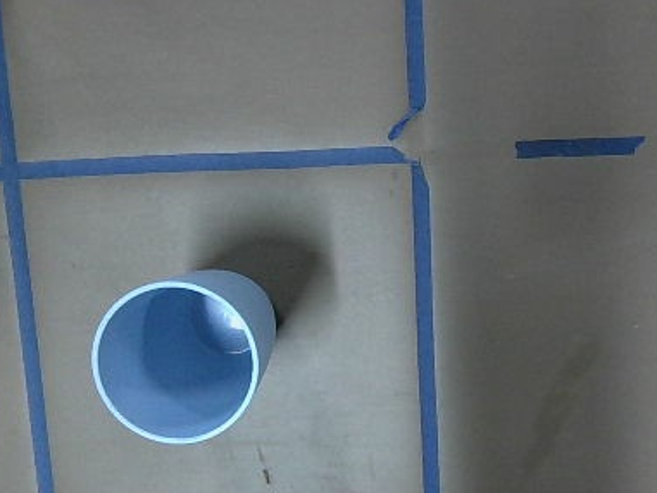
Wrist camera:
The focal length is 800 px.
How far off is the spot at 499,52 from whoever took this picture? Use millimeters. Digits only.
=> 447
please estimate depth for the spot at 281,50
Use millimeters. Digits only.
=> 463
Please determine how far apart the spot at 442,314 and the spot at 288,424 are. Use millimeters. Digits only.
=> 117
In three-dimensional space, how far apart are the spot at 378,11 and the spot at 278,156? Use millimeters. Digits only.
=> 100
Along the viewing direction, how far away is the spot at 288,424? Use millimeters. Digits only.
=> 496
Work out how far the spot at 278,156 is from the camera's viewpoint. Use millimeters. Digits only.
=> 472
